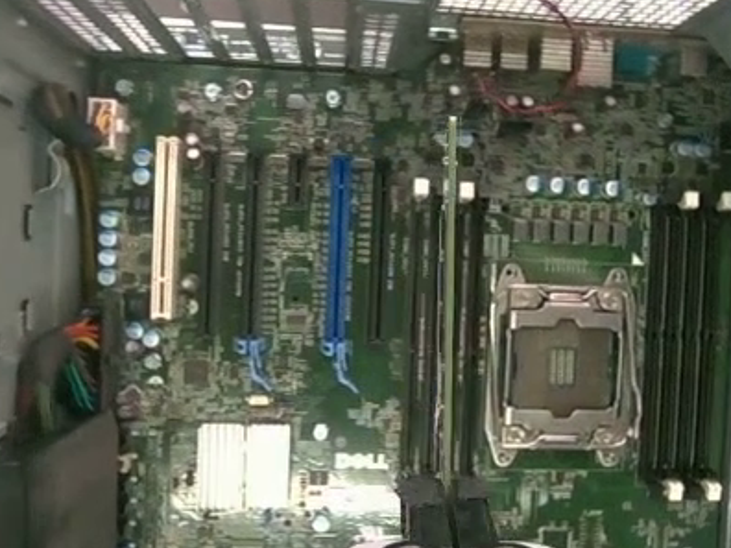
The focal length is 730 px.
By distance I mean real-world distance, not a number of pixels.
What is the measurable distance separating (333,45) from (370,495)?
0.217 m

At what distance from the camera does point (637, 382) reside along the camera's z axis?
366mm

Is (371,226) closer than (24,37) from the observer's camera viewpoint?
No

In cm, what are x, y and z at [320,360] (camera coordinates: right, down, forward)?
(-2.2, 4.3, 36.3)

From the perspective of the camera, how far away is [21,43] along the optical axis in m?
0.285

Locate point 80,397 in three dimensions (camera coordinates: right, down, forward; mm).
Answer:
(-126, 55, 330)

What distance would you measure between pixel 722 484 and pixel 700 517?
0.022m

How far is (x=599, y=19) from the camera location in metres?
0.319

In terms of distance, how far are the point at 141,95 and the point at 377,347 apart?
0.552 ft

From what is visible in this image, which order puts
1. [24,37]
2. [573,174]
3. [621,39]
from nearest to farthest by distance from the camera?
[24,37], [621,39], [573,174]

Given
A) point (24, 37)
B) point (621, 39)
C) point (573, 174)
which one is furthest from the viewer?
point (573, 174)

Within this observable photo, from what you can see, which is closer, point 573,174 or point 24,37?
point 24,37

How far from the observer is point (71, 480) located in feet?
0.933

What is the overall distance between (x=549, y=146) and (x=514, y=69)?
0.146 feet

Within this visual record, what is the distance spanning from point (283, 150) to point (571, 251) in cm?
15.3

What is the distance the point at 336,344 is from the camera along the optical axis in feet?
1.149

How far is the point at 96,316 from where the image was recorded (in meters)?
0.336

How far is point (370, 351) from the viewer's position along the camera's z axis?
14.34 inches

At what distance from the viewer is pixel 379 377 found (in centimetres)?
36.5

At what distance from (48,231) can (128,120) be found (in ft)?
0.230

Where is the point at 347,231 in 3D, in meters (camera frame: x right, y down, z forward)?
(-0.008, -0.021, 0.359)

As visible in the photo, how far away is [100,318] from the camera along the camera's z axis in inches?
13.25

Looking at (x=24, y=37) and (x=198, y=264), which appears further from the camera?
(x=198, y=264)
